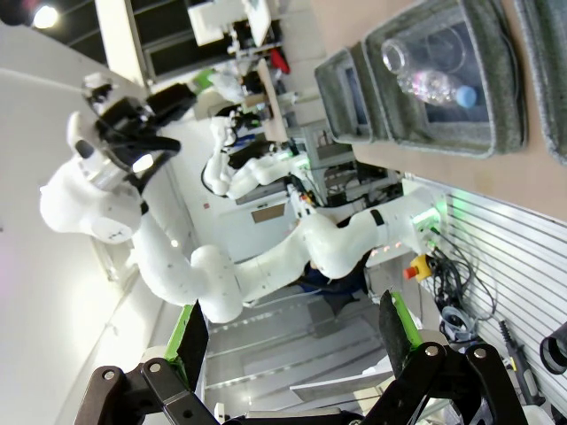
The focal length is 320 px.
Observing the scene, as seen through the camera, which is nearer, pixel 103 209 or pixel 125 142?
pixel 125 142

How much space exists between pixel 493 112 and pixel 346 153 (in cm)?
220.8

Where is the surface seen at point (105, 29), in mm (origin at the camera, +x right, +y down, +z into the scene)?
(-3393, -3720, 4805)

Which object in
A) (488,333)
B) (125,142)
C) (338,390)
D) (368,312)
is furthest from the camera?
(368,312)

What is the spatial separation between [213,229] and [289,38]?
13.501 feet

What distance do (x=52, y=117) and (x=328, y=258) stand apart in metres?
2.88

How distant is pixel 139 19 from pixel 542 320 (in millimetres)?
7191

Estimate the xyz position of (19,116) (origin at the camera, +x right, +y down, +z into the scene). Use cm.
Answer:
(-201.9, -81.7, 180.8)

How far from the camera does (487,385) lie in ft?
0.28

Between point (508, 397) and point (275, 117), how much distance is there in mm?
2628

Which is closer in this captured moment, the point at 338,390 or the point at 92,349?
the point at 338,390

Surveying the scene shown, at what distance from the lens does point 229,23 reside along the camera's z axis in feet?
14.46

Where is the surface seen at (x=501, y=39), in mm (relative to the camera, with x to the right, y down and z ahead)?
(266, -221, 280)

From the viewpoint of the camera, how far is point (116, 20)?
4779 millimetres

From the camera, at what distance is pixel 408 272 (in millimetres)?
1008

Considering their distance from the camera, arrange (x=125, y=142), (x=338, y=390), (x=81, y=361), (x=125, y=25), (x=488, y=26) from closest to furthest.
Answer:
(x=488, y=26) → (x=125, y=142) → (x=338, y=390) → (x=81, y=361) → (x=125, y=25)

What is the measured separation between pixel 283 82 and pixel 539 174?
4282 millimetres

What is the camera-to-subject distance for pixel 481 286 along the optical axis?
736 millimetres

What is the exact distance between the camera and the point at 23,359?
122.5 centimetres

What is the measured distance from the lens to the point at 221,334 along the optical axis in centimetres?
430.7

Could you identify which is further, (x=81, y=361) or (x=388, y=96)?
(x=81, y=361)

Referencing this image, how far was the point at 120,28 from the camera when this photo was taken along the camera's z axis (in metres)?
4.87

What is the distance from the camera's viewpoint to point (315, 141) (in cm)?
244.5
